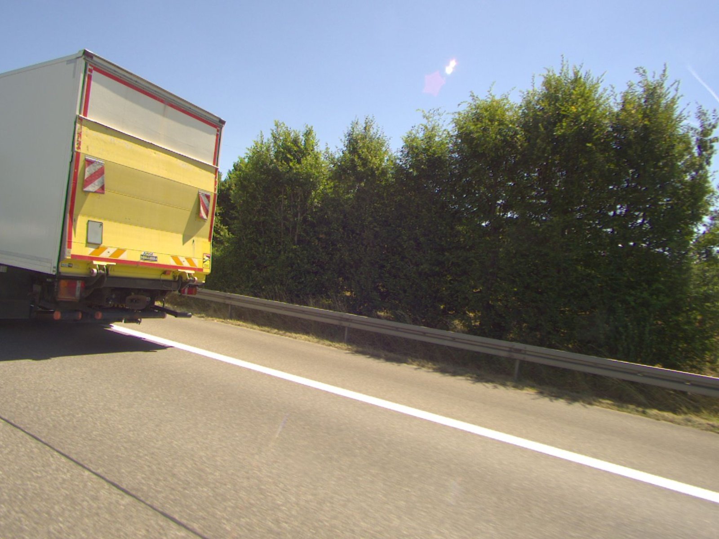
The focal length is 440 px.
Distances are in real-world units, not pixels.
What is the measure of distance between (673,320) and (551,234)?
3.01 meters

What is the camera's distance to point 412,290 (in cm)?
1295

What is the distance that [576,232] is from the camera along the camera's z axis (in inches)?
431

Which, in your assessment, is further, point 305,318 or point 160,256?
point 305,318

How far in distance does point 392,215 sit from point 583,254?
514cm

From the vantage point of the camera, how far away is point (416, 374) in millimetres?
8372

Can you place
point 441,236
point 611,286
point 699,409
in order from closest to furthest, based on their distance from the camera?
point 699,409 → point 611,286 → point 441,236

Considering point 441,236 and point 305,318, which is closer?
point 305,318

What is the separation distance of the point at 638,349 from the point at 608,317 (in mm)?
854

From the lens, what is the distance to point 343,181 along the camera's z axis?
553 inches

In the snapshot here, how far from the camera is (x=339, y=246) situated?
15.0 m

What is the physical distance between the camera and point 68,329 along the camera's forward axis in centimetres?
793

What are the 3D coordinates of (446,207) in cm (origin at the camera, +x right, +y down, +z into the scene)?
(263, -179, 1357)

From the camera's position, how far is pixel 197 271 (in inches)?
252

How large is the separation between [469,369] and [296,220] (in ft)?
30.4

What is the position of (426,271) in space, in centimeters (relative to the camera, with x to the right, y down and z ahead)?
(188, 6, 1261)

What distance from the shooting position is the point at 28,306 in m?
6.27

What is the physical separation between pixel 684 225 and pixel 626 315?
229 cm

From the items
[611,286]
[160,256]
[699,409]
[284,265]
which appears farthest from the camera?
[284,265]

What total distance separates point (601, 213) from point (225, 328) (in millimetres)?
9764

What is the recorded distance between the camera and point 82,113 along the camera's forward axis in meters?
5.64

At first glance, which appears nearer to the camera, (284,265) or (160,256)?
(160,256)

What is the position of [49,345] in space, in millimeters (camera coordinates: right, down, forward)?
(-4729, 1109, 6541)
